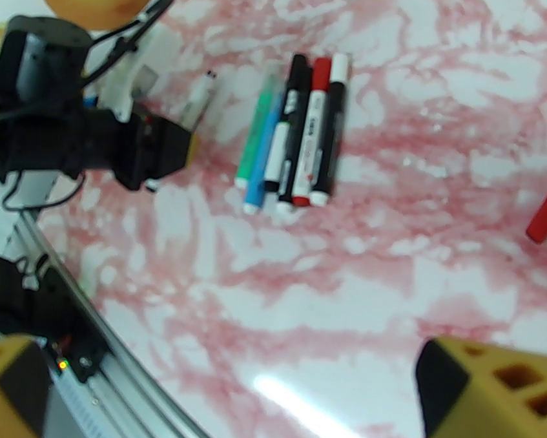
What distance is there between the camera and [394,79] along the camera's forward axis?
352mm

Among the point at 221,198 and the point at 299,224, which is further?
the point at 221,198

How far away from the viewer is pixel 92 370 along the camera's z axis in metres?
0.449

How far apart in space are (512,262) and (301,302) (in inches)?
6.53

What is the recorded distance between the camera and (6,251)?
706 mm

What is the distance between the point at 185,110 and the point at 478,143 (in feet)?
1.126

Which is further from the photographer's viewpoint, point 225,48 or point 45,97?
point 225,48

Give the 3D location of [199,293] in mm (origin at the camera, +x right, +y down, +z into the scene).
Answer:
(-69, 72, 403)

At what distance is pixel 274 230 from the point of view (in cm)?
37.9

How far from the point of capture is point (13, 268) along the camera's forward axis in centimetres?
42.8

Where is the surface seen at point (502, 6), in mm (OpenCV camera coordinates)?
(209, -177, 303)

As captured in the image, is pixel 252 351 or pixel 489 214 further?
pixel 252 351

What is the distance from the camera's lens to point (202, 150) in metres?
0.464

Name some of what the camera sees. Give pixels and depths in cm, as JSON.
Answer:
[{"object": "red cap", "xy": [546, 214], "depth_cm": 23.8}]

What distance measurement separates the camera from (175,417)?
14.58 inches

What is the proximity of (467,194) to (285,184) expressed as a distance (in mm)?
154

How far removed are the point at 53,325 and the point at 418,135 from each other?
0.450m

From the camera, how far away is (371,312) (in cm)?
30.5
